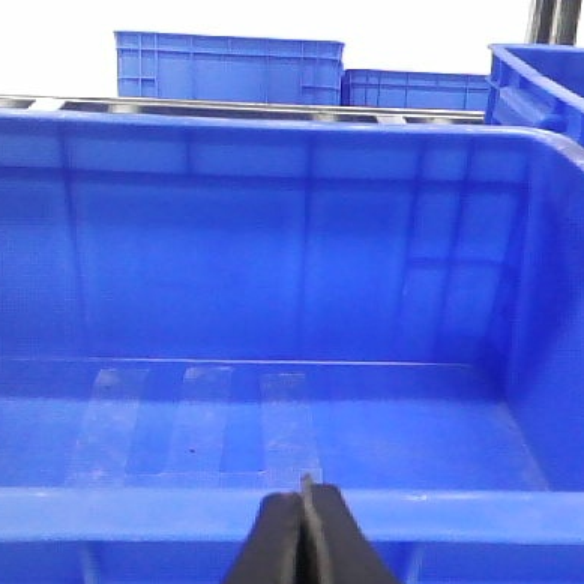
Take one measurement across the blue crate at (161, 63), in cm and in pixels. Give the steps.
Physical size ≈ 42.7 cm
Opposite edges: (117, 63), (341, 74)
Size in pixels = sqrt((341 - 117)^2 + (74 - 63)^2) = 224 px
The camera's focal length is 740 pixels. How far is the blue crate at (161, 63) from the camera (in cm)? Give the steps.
Depth = focal length * physical size / size in pixels = 740 * 42.7 / 224 = 141.1 cm
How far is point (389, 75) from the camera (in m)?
1.74
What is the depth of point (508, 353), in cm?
46.5
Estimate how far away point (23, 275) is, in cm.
45.3
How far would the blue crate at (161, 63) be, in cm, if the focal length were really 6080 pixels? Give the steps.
Depth = focal length * physical size / size in pixels = 6080 * 42.7 / 224 = 1159.0 cm
